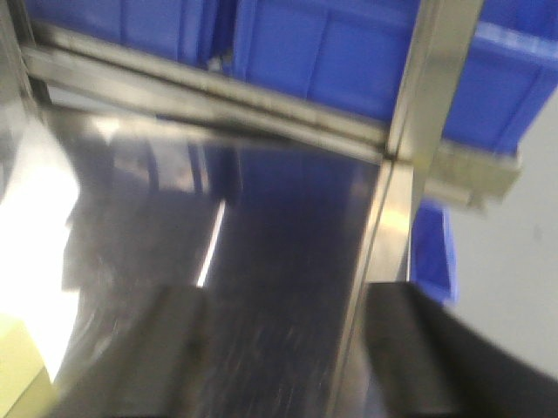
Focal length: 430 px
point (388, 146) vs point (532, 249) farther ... Point (532, 249).
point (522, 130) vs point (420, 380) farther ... Point (522, 130).
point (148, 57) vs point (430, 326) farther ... Point (148, 57).
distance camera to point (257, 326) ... 37.7 cm.
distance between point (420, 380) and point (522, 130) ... 62.4 cm.
